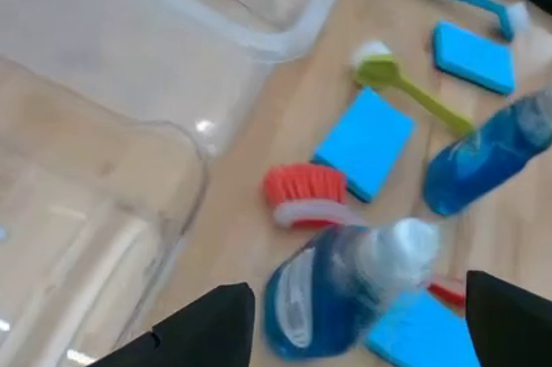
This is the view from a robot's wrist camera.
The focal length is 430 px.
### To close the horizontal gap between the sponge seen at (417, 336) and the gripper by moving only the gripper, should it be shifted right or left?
right

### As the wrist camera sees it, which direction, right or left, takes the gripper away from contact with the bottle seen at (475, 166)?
left

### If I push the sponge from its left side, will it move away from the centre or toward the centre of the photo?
away from the centre

